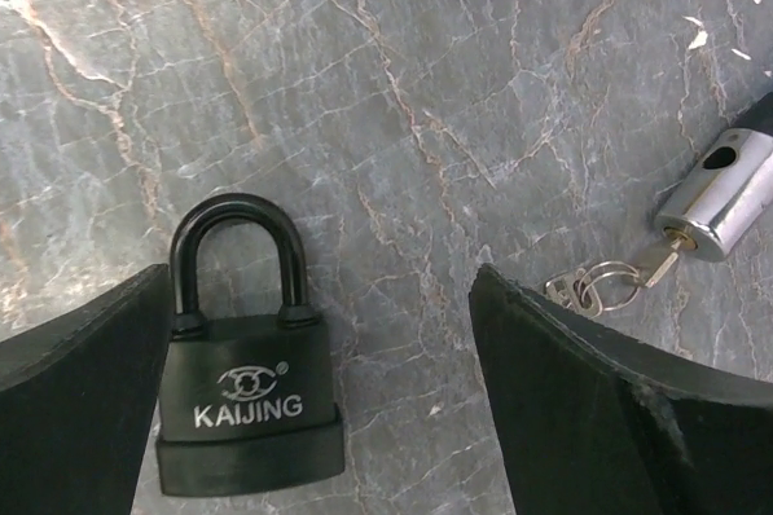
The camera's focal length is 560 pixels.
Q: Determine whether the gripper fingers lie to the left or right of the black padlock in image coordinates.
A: right
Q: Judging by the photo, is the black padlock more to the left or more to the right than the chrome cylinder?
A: left
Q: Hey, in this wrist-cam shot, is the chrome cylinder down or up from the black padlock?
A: up
